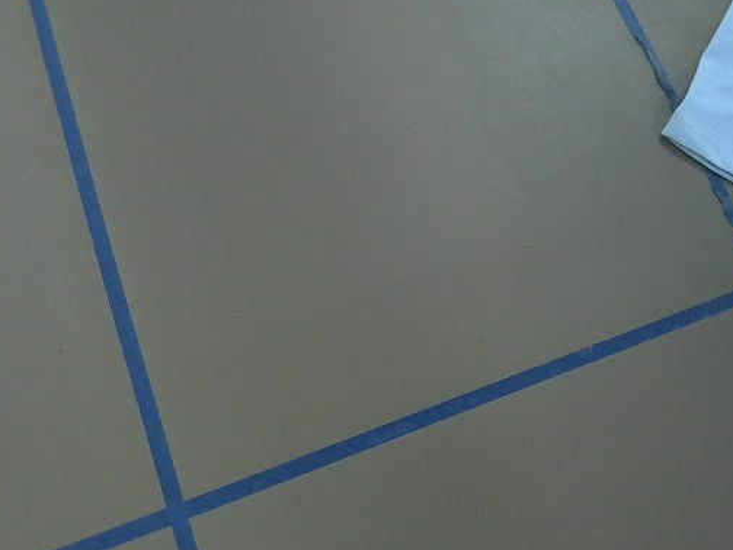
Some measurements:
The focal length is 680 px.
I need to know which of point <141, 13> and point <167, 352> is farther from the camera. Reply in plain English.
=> That would be point <141, 13>.
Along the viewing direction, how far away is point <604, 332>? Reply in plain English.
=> It's 430 mm away.
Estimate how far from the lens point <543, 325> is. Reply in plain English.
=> Roughly 430 mm from the viewpoint.
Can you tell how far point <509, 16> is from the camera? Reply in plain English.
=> Approximately 492 mm.
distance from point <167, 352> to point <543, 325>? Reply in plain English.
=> approx 236 mm
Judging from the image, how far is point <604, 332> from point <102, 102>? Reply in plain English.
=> That's roughly 366 mm.
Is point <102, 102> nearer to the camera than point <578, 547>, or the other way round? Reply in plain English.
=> The closer one is point <578, 547>.
